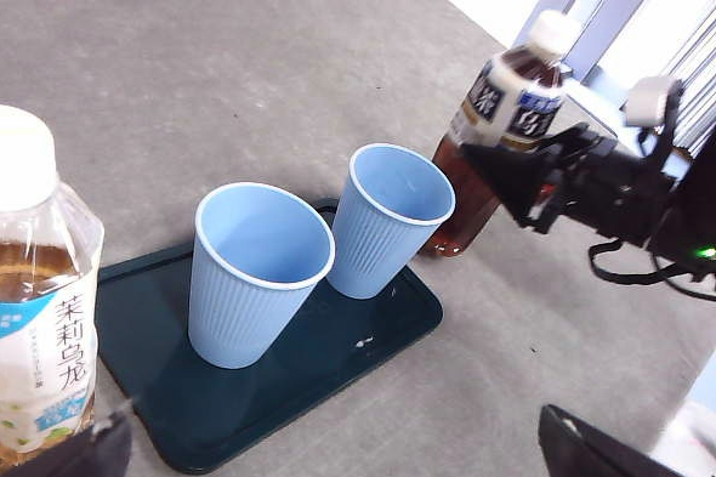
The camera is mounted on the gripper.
Nearer to the end effector: the tray at (293, 365) or the pale bottle at (16, 293)?
pale bottle
the dark bottle at (500, 135) less than 300 mm from the end effector fingertips
No.
